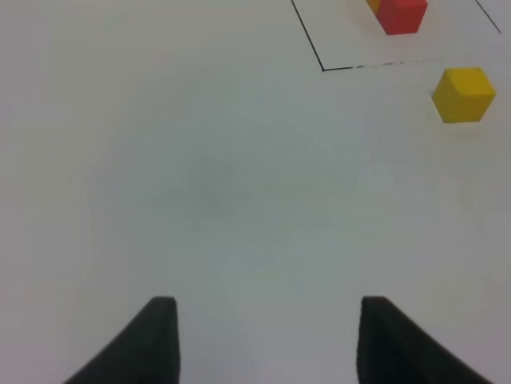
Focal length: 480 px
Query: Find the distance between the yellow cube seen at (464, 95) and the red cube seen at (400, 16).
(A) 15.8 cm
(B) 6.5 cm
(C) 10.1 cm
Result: A
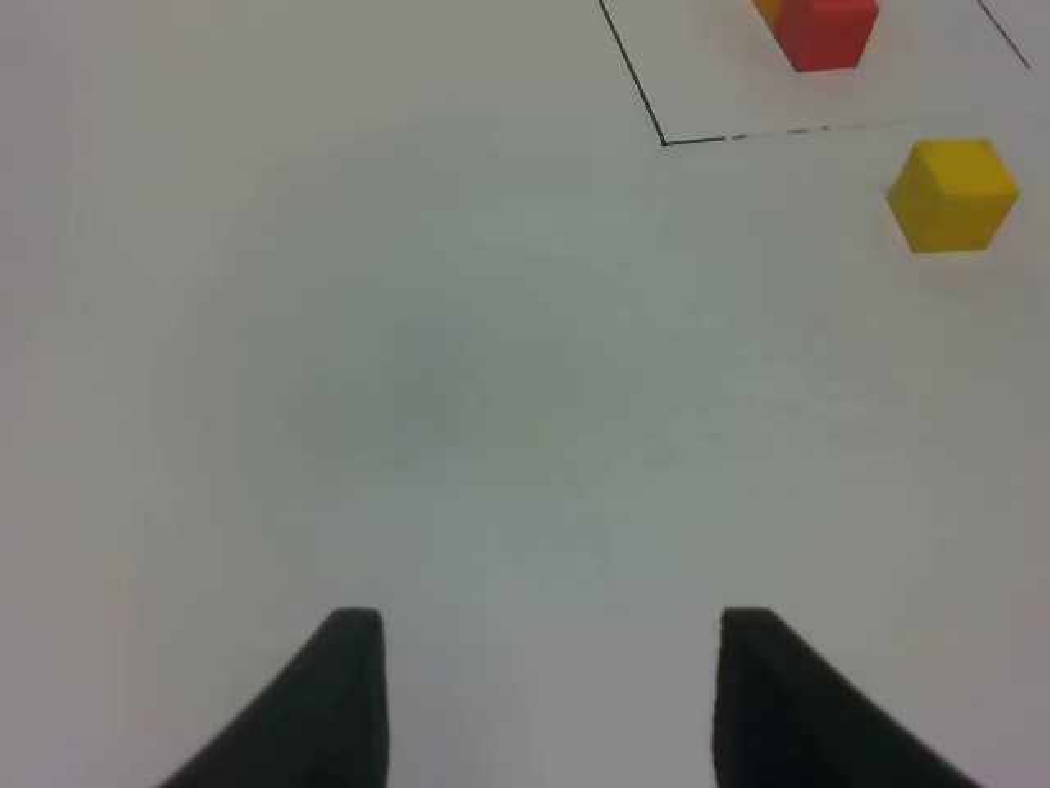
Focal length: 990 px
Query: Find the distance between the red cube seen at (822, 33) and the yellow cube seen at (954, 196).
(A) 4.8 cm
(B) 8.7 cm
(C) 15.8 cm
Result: C
